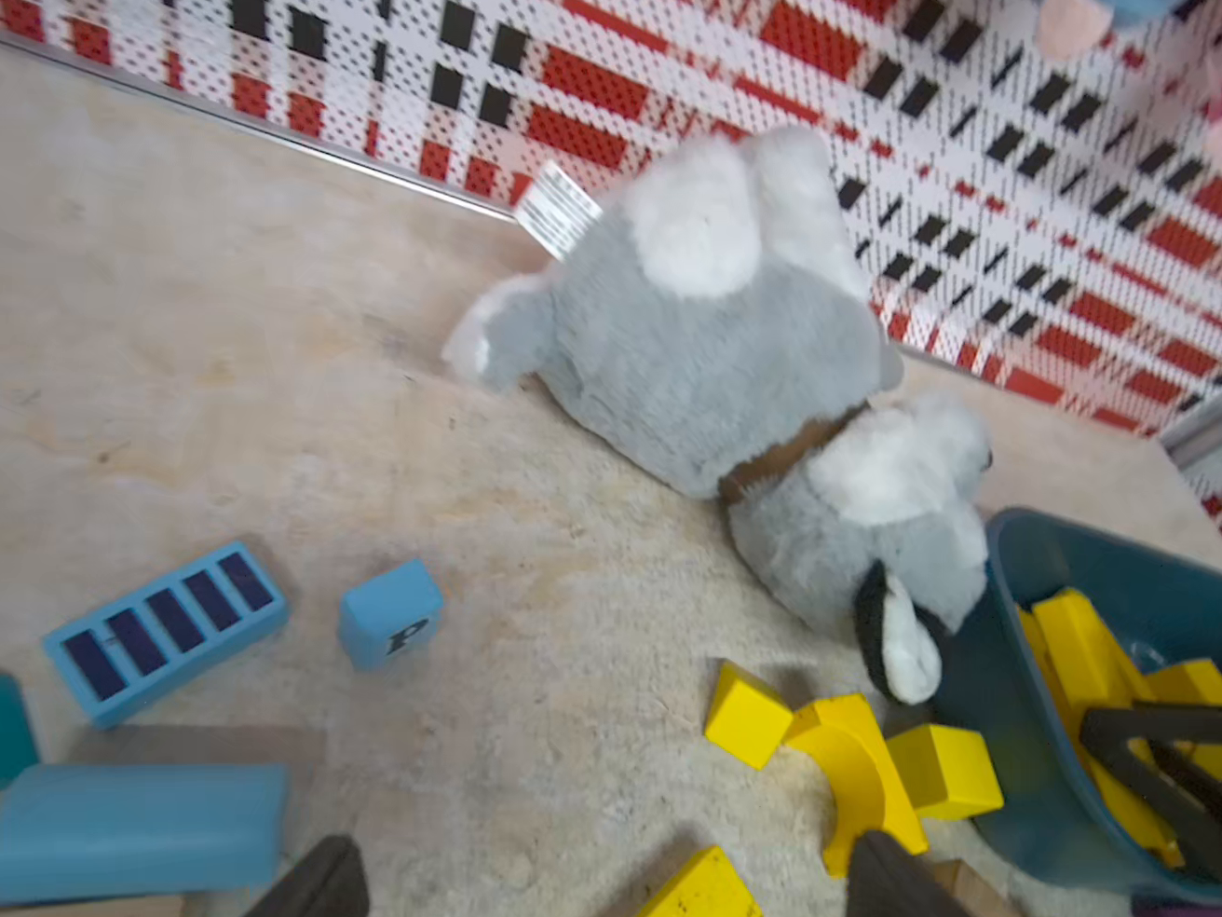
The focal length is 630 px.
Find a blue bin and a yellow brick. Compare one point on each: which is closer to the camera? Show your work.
Blue bin: at (1173, 607), depth ≈ 38.2 cm
Yellow brick: at (751, 719), depth ≈ 25.7 cm
Depths: 25.7 < 38.2
Answer: yellow brick
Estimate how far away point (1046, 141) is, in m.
0.44
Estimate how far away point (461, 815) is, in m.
0.21
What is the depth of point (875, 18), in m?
0.38
